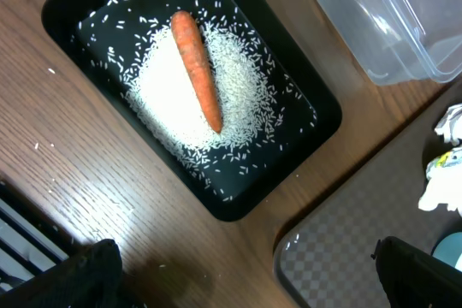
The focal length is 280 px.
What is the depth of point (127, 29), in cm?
29.0
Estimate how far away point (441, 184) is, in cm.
37.3
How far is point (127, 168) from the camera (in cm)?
30.0
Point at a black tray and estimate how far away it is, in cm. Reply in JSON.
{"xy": [311, 106], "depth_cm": 34.4}
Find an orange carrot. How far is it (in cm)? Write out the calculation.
Pixel: (186, 34)
Opposite edges: (189, 75), (210, 68)
Size in pixels = √((210 - 189)² + (75 - 68)²) = 22 px
Actual size ≈ 2.3 cm
Distance = focal length × actual size / size in pixels = 280 × 2.3 / 22 = 29.3 cm
